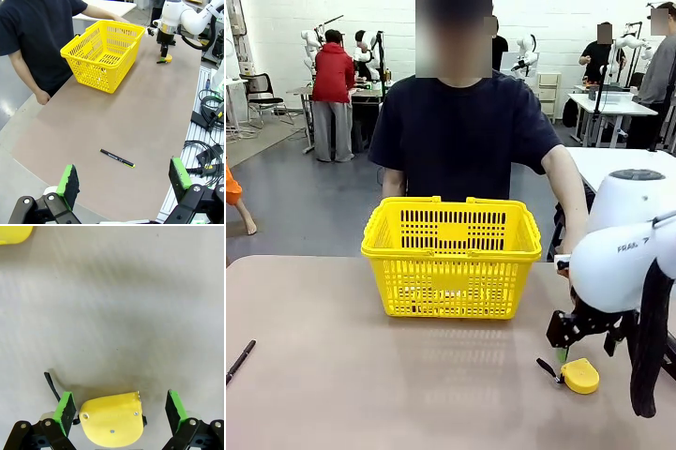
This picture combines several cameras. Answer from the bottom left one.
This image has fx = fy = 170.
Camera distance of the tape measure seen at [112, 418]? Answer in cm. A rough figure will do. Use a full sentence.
The tape measure seen at [112, 418] appears at a camera distance of 14 centimetres.
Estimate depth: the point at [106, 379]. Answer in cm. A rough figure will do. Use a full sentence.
The point at [106, 379] sits 15 centimetres from the camera.
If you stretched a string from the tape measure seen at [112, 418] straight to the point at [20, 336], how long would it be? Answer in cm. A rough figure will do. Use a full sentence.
The actual distance between the tape measure seen at [112, 418] and the point at [20, 336] is close to 11 centimetres.
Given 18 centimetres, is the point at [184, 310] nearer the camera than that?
yes
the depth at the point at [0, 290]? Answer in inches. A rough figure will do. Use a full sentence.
The distance from the camera to the point at [0, 290] is 5 inches.
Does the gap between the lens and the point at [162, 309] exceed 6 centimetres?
yes
